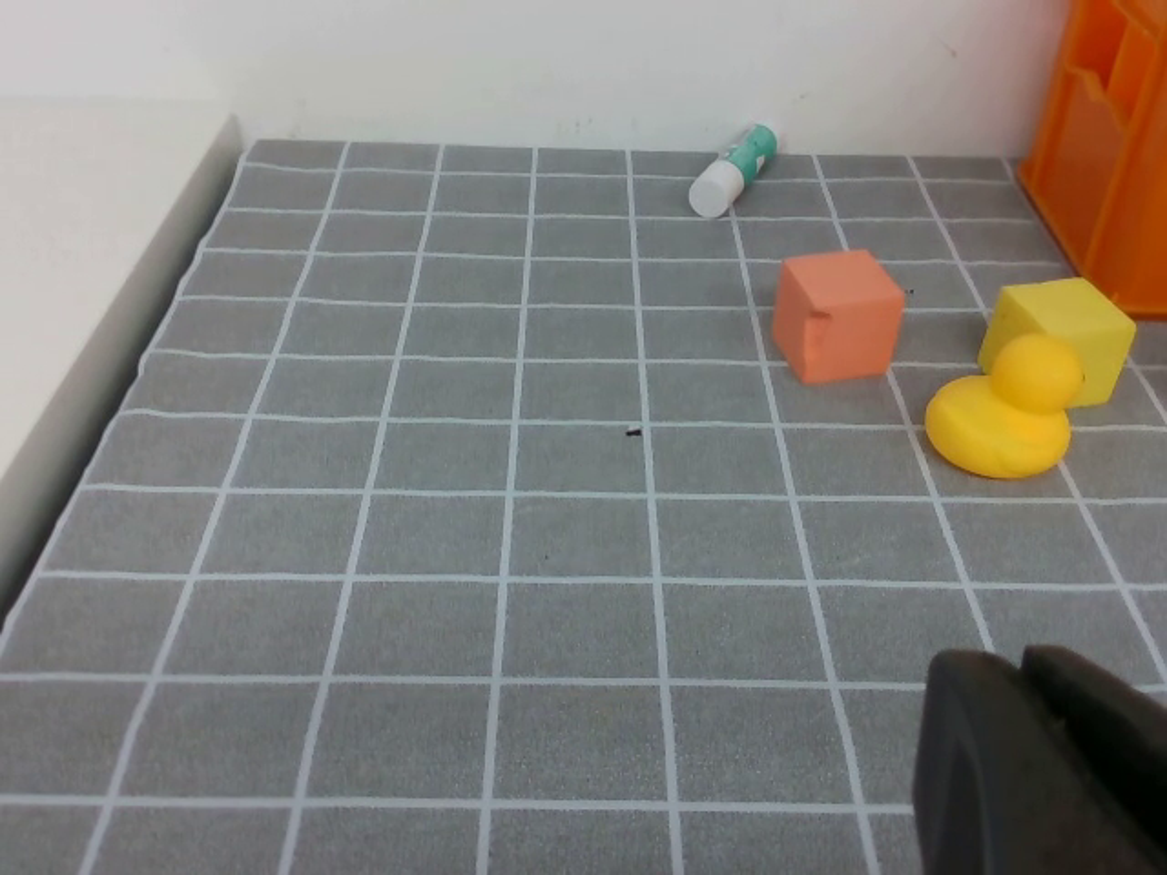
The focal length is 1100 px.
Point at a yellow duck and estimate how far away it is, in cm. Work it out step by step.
Position in the image: (998, 423)
Opposite edges: (988, 374), (1051, 468)
Size in pixels = √((1051 − 988)² + (468 − 374)²) = 113 px
Physical size ≈ 3.9 cm
Distance from the camera = focal length × physical size / size in pixels = 1100 × 3.9 / 113 = 38.0 cm
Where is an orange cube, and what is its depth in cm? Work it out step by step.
Position in the image: (841, 305)
Opposite edges: (773, 323), (902, 309)
Size in pixels = √((902 − 773)² + (323 − 309)²) = 130 px
Physical size ≈ 5.2 cm
Distance from the camera = focal length × physical size / size in pixels = 1100 × 5.2 / 130 = 44.0 cm
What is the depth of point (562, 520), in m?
0.37
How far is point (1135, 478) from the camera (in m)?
0.39
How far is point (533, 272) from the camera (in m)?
0.49
